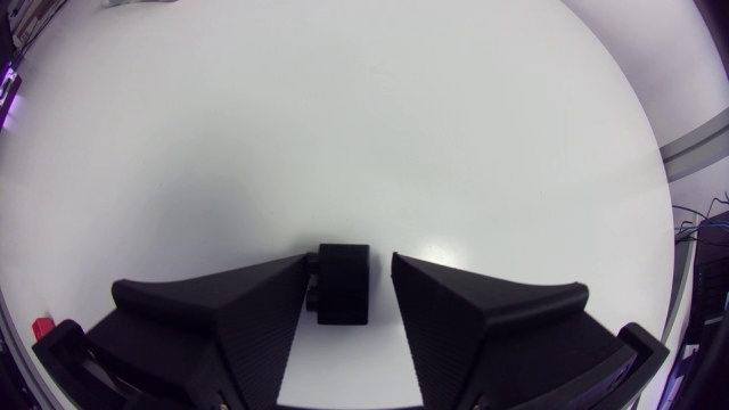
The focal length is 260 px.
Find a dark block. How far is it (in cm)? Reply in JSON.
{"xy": [342, 286], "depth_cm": 10.7}
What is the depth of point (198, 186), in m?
0.12
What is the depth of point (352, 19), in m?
0.16
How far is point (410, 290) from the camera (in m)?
0.08
